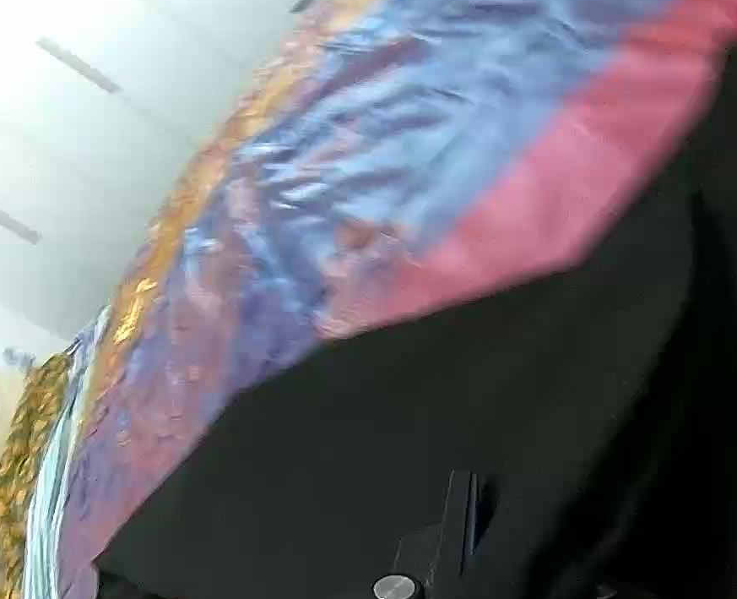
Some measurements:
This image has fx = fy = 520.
* **pixel (691,40) camera distance (millimetres):** 181
* **pixel (437,229) observed depth (millimetres):** 267
* **depth at pixel (156,21) (millimetres):** 1718
* **depth of pixel (430,217) (millimetres):** 278
* **3D distance between pixel (691,40) and pixel (433,113) (millimetres):** 188
* **pixel (156,21) to pixel (71,380) dist (millimetres):** 1330
* **Distance (pixel (543,13), pixel (430,217)) (millimetres):** 168
* **closer to viewer pixel (543,13) vs pixel (71,380):** pixel (543,13)
